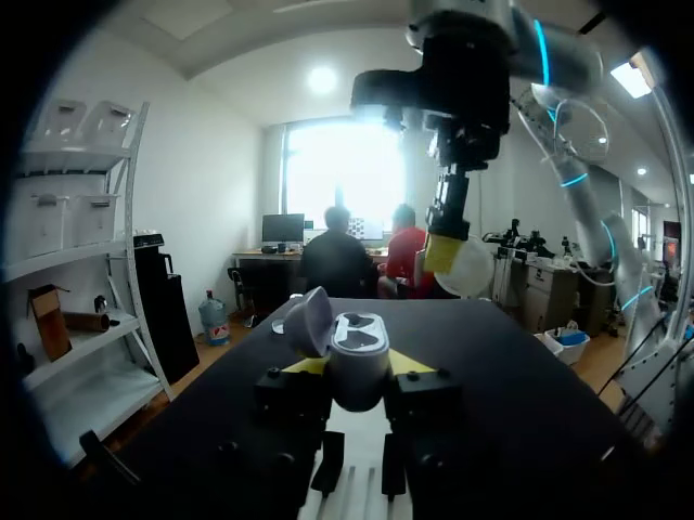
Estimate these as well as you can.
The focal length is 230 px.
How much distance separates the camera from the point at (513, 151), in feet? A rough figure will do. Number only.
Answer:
7
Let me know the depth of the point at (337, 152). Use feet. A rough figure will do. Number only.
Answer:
9
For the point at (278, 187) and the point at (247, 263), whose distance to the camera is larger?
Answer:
point at (278, 187)
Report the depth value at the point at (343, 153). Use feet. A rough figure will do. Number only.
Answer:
9
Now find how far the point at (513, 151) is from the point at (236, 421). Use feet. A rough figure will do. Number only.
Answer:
11
